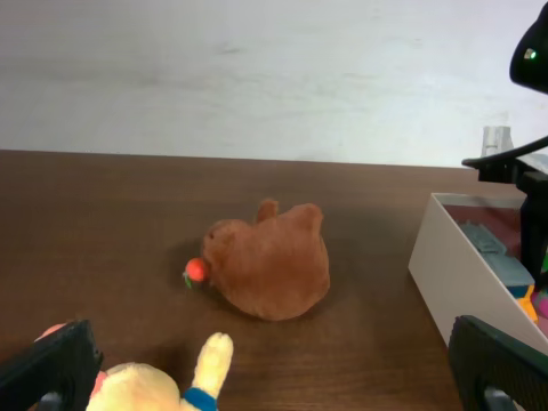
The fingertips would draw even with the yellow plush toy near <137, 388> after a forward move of sixty-three millimetres.
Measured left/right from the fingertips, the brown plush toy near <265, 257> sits nine millimetres to the left.
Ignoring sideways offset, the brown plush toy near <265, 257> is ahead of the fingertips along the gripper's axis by one hundred seventy-nine millimetres.
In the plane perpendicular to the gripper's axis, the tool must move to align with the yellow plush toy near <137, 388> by seventy-four millimetres to the left and one hundred three millimetres down.
